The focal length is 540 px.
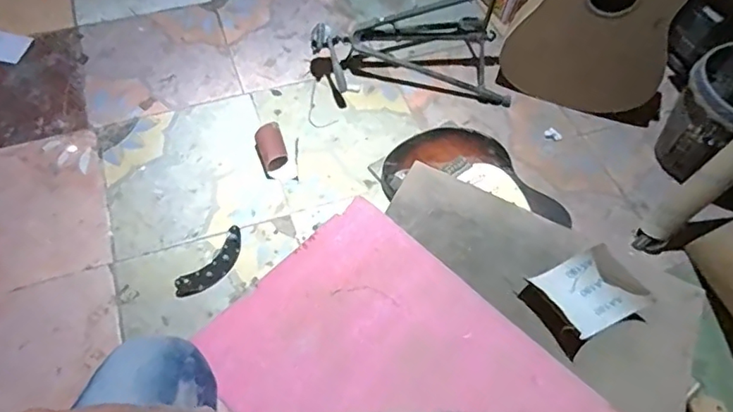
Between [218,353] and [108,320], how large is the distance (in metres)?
0.543

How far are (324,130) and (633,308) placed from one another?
0.867 m

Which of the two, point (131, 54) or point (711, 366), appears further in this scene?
point (131, 54)

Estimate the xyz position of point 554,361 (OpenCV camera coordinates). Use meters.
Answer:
(0.239, 0.198, 0.717)

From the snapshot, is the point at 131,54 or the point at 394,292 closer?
the point at 394,292

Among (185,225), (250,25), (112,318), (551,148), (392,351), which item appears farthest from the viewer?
(250,25)

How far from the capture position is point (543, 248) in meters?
0.797

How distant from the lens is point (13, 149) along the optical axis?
1.292 m

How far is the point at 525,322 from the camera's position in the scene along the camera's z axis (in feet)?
2.436

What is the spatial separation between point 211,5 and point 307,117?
0.512 meters

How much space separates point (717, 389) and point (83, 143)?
149.6 cm

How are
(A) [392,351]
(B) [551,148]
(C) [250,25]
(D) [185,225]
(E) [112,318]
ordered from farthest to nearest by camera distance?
1. (C) [250,25]
2. (B) [551,148]
3. (D) [185,225]
4. (E) [112,318]
5. (A) [392,351]

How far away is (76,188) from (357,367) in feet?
3.004

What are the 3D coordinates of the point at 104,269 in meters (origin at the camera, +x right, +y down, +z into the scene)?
(-0.569, 0.138, 1.160)

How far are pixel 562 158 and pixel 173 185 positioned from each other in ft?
3.190

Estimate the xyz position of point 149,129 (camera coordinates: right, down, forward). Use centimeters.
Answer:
(-56.0, -19.7, 136.5)

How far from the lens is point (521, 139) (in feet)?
4.641

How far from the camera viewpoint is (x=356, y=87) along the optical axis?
145.6 centimetres

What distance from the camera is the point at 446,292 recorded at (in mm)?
760

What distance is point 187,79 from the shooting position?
145.6 centimetres

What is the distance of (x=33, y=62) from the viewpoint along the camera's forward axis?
1.430 metres

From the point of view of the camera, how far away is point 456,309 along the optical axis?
2.445 feet
